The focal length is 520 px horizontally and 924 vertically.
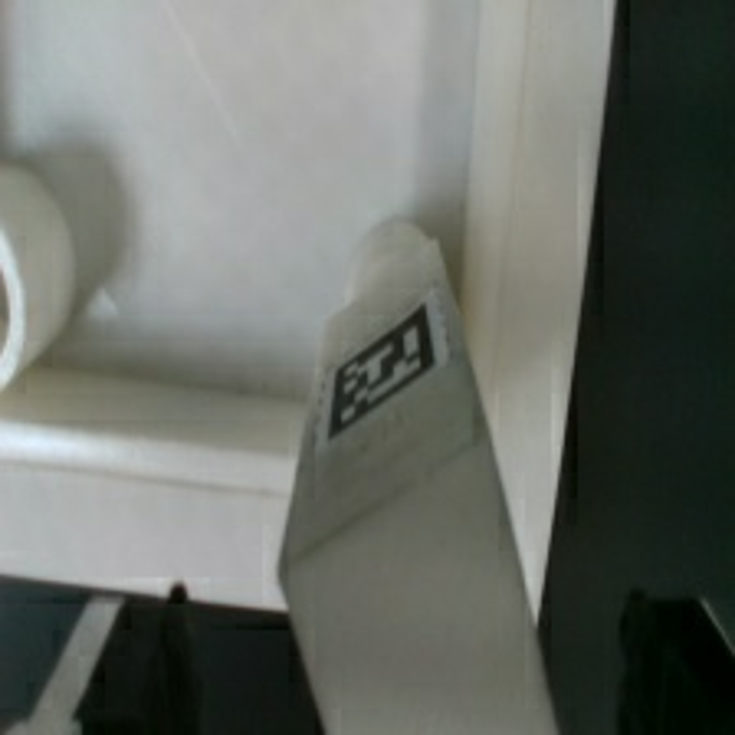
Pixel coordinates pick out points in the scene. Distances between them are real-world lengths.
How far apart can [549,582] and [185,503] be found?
4.81 inches

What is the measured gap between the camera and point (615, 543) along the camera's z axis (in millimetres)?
181

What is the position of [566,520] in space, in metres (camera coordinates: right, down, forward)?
(0.066, 0.031, 0.179)

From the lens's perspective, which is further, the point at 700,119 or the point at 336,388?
the point at 700,119

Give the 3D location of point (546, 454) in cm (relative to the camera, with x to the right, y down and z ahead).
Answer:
(4.8, 1.4, 14.3)

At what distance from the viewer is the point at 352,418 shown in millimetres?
88

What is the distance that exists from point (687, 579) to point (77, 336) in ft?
0.69

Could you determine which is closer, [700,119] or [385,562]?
[385,562]

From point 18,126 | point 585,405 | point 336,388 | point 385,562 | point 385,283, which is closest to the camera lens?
point 385,562

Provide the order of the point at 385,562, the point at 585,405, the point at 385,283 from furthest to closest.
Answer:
the point at 585,405
the point at 385,283
the point at 385,562

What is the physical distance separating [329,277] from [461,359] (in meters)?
0.08

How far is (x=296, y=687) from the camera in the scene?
188 millimetres

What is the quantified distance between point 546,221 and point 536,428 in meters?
0.03

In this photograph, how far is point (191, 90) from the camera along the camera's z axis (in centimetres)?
14.8

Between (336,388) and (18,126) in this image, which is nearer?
(336,388)

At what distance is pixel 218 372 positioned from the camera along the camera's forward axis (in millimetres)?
163

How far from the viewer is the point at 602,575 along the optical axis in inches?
7.21

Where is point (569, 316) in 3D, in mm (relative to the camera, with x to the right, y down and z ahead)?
(51, -7, 135)

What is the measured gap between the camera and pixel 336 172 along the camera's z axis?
0.501 ft

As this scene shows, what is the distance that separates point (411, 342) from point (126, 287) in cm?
10.3

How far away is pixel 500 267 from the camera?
13.4cm

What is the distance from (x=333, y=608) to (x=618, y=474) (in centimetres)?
13.9

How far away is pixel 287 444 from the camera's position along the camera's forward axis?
0.15 meters
